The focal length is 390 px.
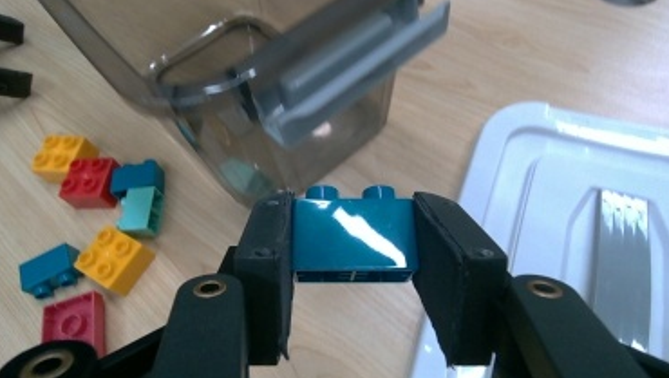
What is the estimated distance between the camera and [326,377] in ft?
0.668

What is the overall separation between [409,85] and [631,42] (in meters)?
0.170

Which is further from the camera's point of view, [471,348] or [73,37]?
[73,37]

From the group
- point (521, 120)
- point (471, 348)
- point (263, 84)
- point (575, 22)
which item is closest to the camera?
point (471, 348)

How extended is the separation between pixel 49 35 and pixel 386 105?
360 millimetres

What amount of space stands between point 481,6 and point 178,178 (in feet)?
0.946

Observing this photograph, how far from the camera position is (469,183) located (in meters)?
0.246

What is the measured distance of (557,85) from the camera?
0.291 metres

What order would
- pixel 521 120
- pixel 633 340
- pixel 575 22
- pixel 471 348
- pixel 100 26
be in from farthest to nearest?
pixel 575 22 → pixel 100 26 → pixel 521 120 → pixel 633 340 → pixel 471 348

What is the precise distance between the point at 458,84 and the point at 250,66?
0.204 meters

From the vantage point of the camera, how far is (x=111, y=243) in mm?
235

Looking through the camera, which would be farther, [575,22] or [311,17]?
[575,22]

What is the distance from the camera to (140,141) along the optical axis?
0.986 ft

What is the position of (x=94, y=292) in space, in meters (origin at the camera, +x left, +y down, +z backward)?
(0.143, 0.062, -0.226)

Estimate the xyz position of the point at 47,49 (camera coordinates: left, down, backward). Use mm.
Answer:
(281, -136, -375)

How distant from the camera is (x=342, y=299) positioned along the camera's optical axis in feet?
0.737

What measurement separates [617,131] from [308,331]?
9.08 inches

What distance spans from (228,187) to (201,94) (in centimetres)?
9.7

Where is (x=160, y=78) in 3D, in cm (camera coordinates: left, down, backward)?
(15.0, -9.5, -33.3)

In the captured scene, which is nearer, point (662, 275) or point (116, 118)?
point (662, 275)

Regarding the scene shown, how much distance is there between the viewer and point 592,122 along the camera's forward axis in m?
0.262

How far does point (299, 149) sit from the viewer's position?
216 mm

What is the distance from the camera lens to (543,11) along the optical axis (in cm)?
33.3
